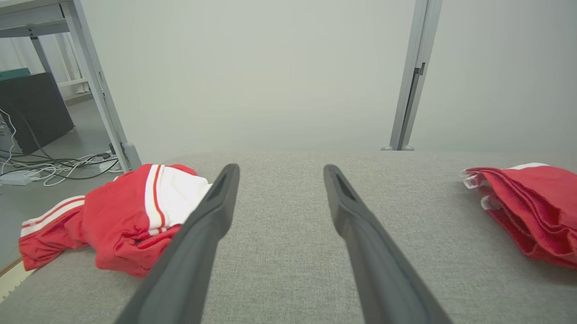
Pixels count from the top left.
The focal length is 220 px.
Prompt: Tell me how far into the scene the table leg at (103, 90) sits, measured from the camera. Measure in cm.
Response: 76.4 cm

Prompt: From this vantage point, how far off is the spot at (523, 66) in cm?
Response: 58.3 cm

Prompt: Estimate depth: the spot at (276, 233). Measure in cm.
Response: 25.8 cm

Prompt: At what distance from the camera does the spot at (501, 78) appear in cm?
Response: 60.7 cm

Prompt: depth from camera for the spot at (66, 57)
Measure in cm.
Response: 251.9 cm

